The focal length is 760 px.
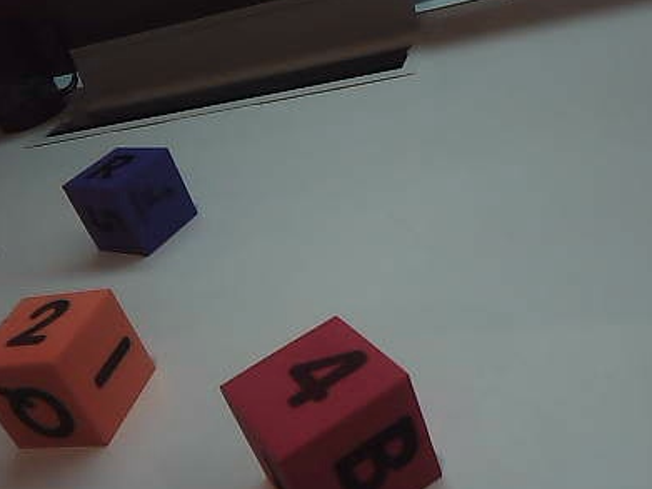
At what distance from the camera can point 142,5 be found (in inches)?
31.57

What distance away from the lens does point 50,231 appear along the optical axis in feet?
1.866

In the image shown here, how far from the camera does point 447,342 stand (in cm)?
32.7

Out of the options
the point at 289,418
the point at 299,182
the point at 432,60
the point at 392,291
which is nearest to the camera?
the point at 289,418

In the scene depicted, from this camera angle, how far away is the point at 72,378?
32.6cm

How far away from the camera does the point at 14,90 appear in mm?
805

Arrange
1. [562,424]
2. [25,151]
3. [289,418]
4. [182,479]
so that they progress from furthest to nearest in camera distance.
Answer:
[25,151] → [182,479] → [562,424] → [289,418]

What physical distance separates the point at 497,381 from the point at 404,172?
20.3 centimetres

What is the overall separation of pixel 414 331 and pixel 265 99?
38.2 centimetres

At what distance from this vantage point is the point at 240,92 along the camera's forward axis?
70.7cm

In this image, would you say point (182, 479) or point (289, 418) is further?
point (182, 479)

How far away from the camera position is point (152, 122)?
27.91 inches

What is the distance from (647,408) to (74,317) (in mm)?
240

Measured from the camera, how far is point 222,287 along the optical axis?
426mm

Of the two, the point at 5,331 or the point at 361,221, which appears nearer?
the point at 5,331

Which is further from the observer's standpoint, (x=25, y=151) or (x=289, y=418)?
(x=25, y=151)

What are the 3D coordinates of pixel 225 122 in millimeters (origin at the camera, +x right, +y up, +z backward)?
(-85, 103, -651)

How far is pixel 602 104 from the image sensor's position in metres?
0.469

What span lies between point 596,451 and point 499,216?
6.56 inches

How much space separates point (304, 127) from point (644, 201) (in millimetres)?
287

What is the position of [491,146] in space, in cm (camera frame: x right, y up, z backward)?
(10.2, 6.1, -46.7)

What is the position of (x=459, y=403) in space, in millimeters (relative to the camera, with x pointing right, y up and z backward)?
(53, -62, -295)

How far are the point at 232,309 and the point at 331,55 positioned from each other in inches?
14.99
